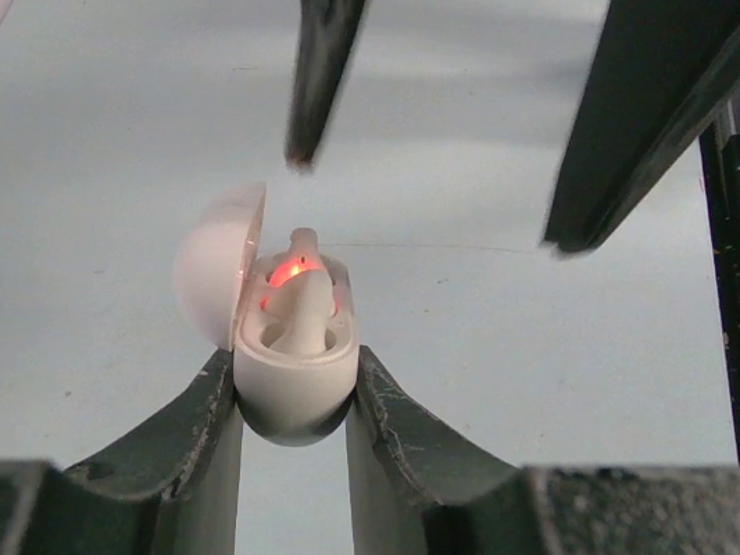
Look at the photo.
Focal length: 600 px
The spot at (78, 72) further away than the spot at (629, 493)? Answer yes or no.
yes
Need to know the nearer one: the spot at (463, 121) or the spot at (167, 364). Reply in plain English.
Looks like the spot at (167, 364).
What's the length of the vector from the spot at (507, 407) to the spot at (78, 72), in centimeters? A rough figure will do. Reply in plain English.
About 53 centimetres apart.
